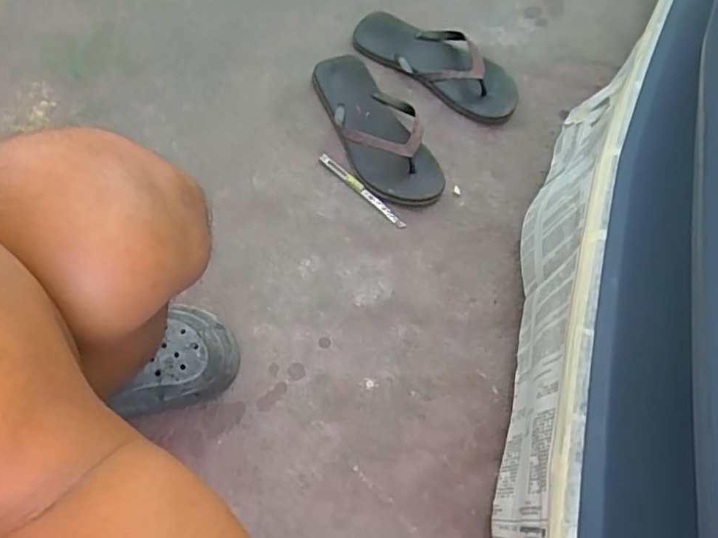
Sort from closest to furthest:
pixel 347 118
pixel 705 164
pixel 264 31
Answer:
pixel 705 164 → pixel 347 118 → pixel 264 31

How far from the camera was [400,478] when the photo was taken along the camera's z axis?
0.595m

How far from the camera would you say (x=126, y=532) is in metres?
0.225

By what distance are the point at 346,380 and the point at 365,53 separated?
48.3 cm

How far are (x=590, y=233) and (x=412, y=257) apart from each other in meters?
0.238

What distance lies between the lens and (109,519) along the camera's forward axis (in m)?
0.228

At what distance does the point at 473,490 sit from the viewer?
1.947 feet

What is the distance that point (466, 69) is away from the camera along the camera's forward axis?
79.1cm

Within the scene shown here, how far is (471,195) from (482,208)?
0.022 m

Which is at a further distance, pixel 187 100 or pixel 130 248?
pixel 187 100

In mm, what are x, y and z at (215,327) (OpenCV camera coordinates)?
(-153, 62, 612)

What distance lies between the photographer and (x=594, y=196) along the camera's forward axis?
1.765 ft

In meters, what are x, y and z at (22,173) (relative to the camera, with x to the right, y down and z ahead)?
(-0.154, -0.044, 0.261)

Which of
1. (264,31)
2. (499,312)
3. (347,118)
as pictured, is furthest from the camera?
(264,31)

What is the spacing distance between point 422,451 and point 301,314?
204 millimetres

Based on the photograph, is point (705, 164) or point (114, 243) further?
point (705, 164)

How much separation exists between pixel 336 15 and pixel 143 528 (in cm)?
82.6

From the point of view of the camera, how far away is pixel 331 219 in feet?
2.379

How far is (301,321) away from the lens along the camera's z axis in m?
0.666

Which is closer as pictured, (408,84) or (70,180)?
(70,180)

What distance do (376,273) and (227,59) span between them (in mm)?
411

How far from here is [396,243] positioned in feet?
2.351

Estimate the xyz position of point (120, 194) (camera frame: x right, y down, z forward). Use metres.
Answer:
(-0.115, -0.036, 0.276)
